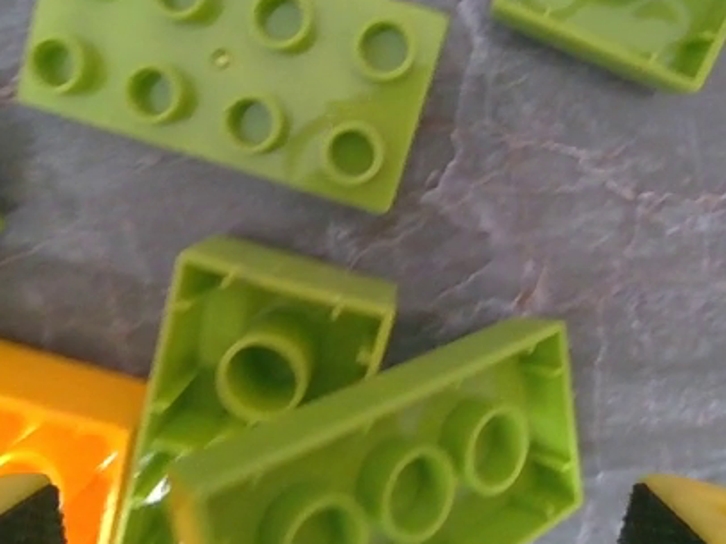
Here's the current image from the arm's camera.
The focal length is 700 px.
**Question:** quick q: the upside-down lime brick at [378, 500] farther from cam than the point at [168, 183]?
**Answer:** No.

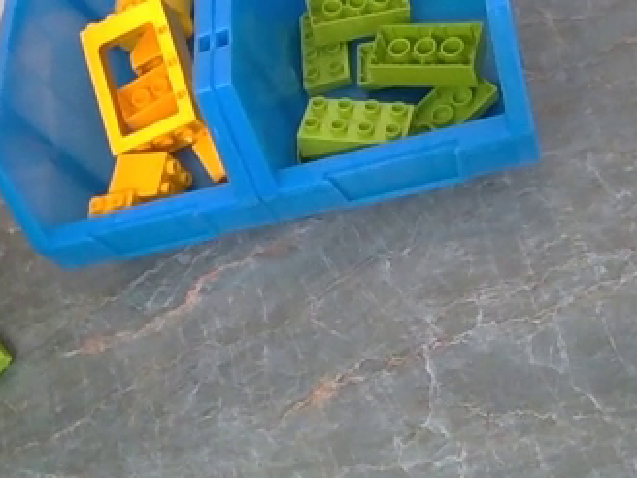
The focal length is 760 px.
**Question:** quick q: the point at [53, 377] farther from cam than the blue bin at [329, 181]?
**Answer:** Yes.

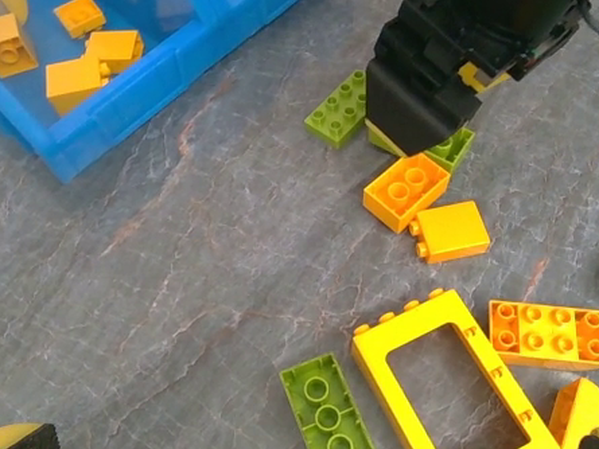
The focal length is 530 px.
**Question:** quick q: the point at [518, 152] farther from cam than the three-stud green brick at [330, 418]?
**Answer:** Yes.

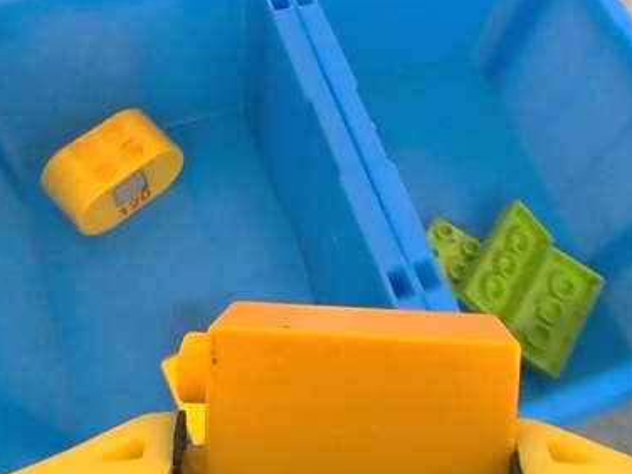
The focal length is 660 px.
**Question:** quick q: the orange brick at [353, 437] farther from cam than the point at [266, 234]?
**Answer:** No.

